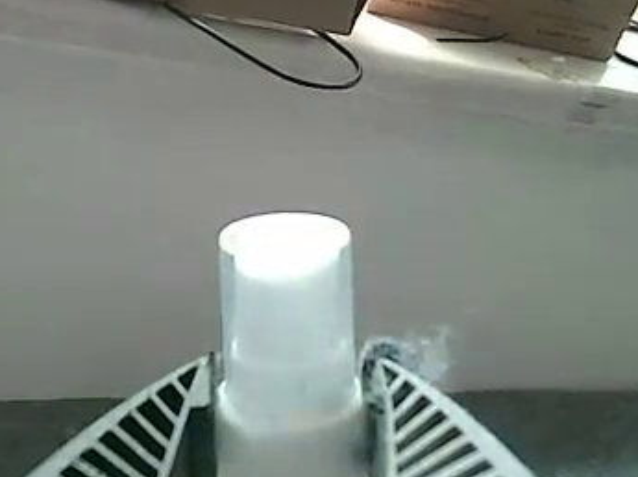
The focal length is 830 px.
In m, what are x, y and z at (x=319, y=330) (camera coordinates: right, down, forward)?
(0.000, 0.013, 0.117)

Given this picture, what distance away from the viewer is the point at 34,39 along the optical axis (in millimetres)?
392

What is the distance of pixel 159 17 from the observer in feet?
1.312

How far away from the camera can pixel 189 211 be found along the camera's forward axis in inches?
19.37

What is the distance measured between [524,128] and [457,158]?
0.158 feet

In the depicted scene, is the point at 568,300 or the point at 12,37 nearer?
the point at 12,37

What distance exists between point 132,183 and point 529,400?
39.8 centimetres

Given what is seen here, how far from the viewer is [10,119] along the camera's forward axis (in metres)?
0.423

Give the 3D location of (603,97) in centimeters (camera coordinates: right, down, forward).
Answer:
(18.2, -9.1, 55.5)

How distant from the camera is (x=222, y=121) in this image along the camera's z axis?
0.469 m

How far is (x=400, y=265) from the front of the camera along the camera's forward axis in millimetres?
578

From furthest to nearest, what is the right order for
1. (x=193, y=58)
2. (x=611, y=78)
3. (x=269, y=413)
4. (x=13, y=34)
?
(x=611, y=78)
(x=193, y=58)
(x=13, y=34)
(x=269, y=413)

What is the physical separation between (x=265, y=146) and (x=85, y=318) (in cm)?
15.3

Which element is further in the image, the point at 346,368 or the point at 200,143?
the point at 200,143

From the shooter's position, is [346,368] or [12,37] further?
[12,37]

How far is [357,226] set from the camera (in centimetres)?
54.6

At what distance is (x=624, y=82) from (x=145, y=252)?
33.7 centimetres

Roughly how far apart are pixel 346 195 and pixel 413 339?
146 mm

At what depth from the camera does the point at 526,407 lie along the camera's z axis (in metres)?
0.689

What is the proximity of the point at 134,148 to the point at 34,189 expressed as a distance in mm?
59

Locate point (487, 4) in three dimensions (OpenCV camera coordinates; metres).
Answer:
(0.109, -0.152, 0.560)

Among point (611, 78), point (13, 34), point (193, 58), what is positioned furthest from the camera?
point (611, 78)

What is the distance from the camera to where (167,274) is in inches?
20.07
